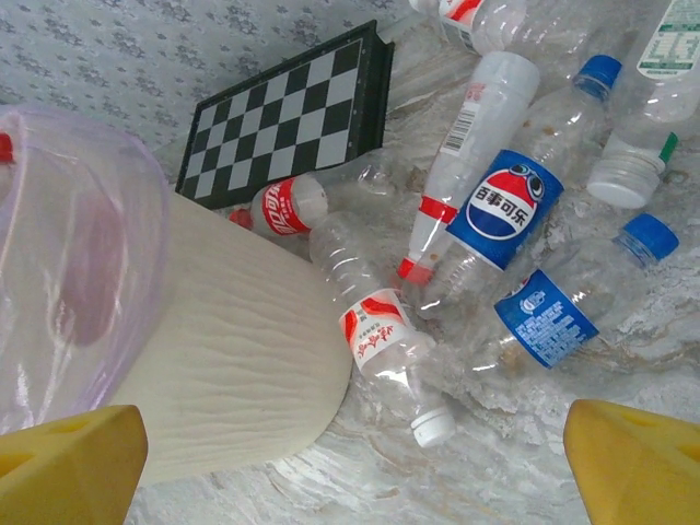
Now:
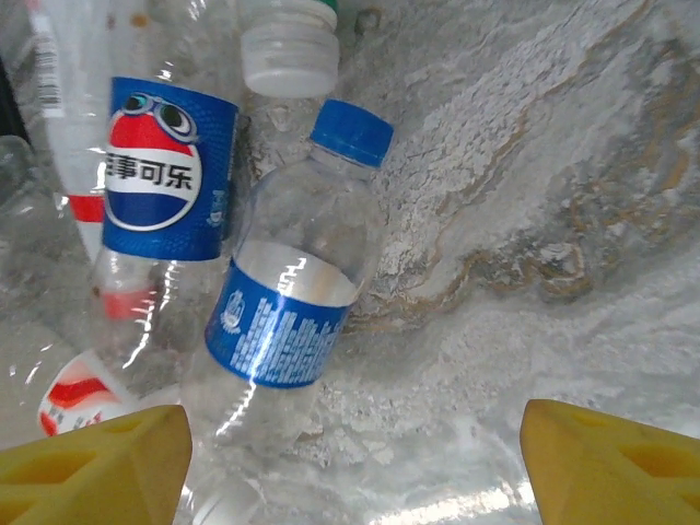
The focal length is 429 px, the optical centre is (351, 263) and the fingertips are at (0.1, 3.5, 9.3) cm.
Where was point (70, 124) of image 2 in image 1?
[458, 161]
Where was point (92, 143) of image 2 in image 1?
[459, 175]
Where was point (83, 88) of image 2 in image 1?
[478, 147]
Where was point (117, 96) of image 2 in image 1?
[502, 160]
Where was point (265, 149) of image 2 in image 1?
[560, 222]
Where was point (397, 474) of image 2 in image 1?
[563, 464]
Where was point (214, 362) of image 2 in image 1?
[502, 325]
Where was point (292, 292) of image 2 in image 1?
[578, 306]
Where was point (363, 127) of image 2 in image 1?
[663, 236]
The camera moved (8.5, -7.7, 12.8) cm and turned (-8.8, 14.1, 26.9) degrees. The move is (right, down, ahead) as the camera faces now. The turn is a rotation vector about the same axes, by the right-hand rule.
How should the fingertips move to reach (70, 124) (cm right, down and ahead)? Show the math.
In image 1: (458, 161)
Lens distortion: small
Corrected for the turn = (458, 161) rotated by (8.8, -14.1, -26.9) degrees = (282, 78)
Shift in x = 282 − 70 = 212 px
Pixels from centre = 282 − 351 = -69 px
Depth = (focal length × move right − pixels from centre × move ahead) / shift = (429 × 8.5 − (-69) × 12.8) / 212 = (3646.5 − (-883.2)) / 212 = 4529.7 / 212 = 21.4 cm
Right of the camera ≈ -14.2 cm
Down from the camera ≈ -7.0 cm
Offset = (right, down, depth) − fingertips = (-14.2, -7.0, 21.4) − (0.1, 3.5, 9.3) = (-14.3, -10.5, 12.1) cm
Between the fingers? no
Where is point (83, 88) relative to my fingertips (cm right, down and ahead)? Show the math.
In image 1: (478, 147)
Lens distortion: small
Corrected for the turn = (478, 147) rotated by (8.8, -14.1, -26.9) degrees = (294, 56)
Shift in x = 294 − 83 = 211 px
Pixels from centre = 294 − 351 = -57 px
Depth = (focal length × move right − pixels from centre × move ahead) / shift = (429 × 8.5 − (-57) × 12.8) / 211 = (3646.5 − (-729.6)) / 211 = 4376.1 / 211 = 20.7 cm
Right of the camera ≈ -13.1 cm
Down from the camera ≈ -8.6 cm
Offset = (right, down, depth) − fingertips = (-13.1, -8.6, 20.7) − (0.1, 3.5, 9.3) = (-13.2, -12.1, 11.4) cm
Between the fingers? no
